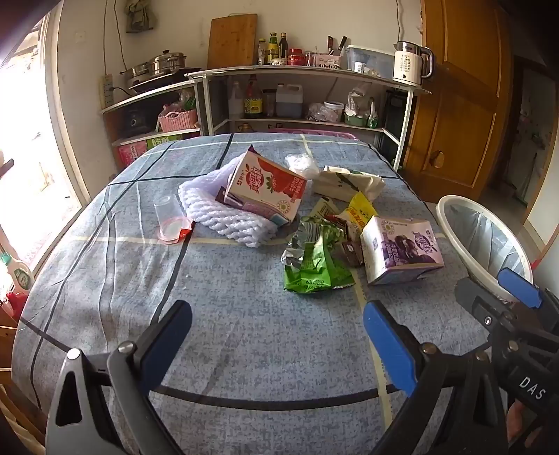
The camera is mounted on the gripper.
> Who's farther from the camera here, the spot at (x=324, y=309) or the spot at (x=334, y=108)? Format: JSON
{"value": "spot at (x=334, y=108)"}
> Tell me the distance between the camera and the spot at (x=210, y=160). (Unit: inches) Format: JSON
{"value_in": 14.8}
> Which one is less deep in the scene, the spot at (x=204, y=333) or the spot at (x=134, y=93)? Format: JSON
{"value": "spot at (x=204, y=333)"}
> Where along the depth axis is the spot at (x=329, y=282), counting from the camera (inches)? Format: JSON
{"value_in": 6.2}
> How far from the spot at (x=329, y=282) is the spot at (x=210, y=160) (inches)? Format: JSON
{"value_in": 13.0}
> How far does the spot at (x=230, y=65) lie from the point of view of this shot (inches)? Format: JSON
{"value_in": 38.7}
